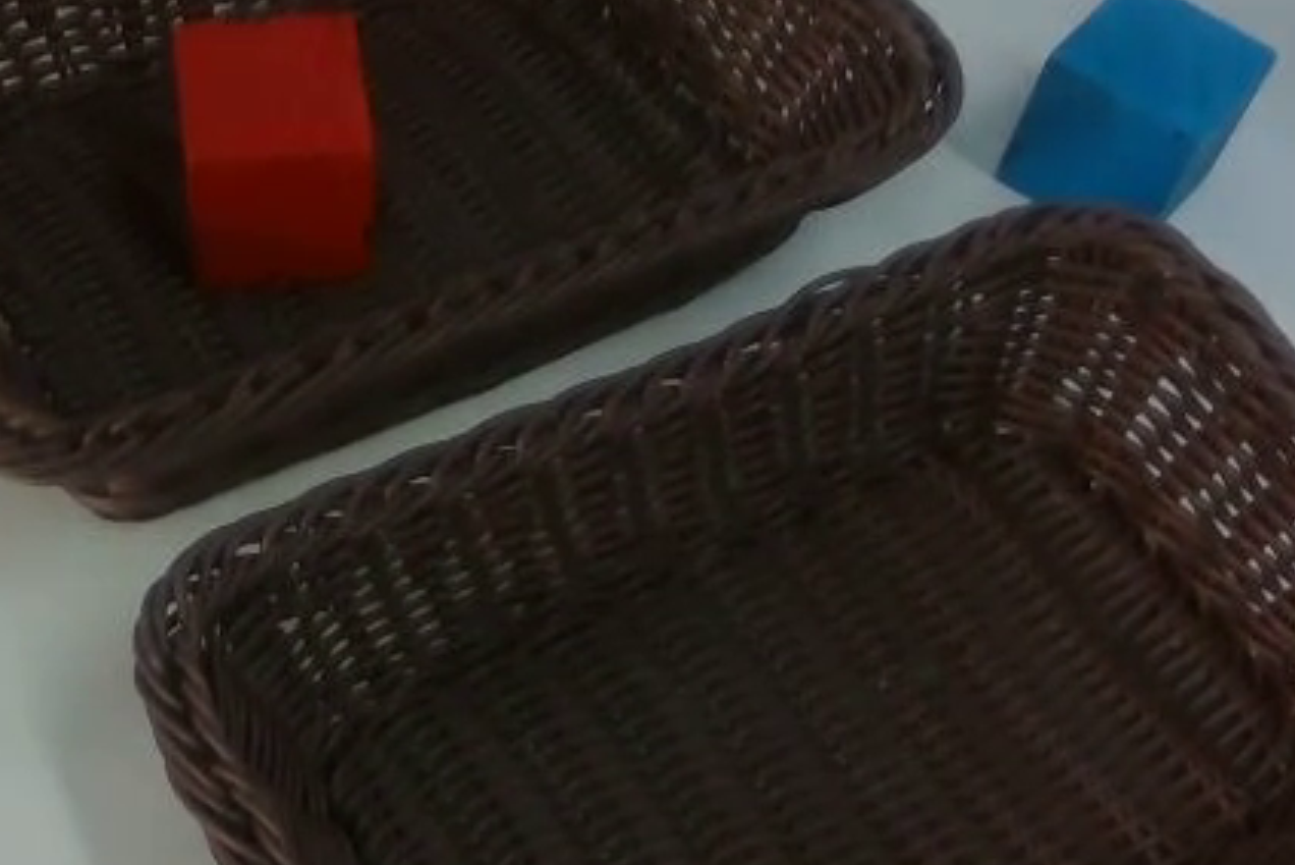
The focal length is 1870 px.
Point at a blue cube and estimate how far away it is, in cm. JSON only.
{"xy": [1140, 99], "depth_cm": 53.1}
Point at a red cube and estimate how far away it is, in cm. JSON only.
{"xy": [279, 139], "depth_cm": 48.3}
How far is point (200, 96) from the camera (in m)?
0.49
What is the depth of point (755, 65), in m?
0.55
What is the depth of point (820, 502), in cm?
49.9
